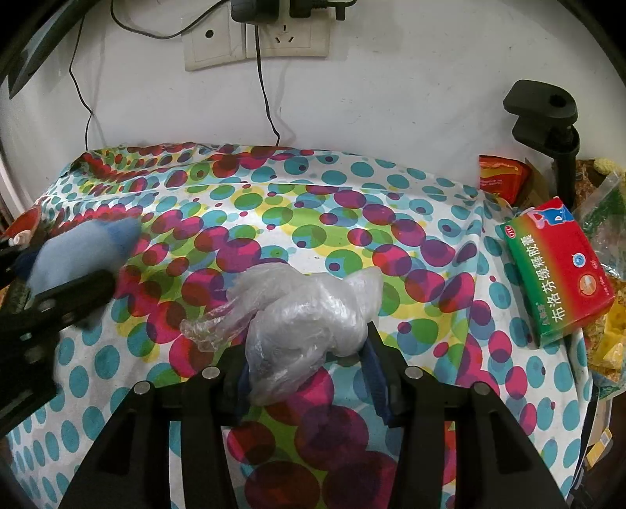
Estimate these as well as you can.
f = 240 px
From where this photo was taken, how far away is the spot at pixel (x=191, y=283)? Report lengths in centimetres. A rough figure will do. 15 cm
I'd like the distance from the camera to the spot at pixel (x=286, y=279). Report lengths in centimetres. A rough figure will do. 10 cm
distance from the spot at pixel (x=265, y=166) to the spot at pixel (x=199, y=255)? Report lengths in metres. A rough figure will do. 0.12 m
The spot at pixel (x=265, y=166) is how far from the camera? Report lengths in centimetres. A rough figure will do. 23 cm
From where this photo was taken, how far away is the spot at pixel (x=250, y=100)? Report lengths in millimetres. 223 mm
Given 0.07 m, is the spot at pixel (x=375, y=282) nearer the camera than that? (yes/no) no
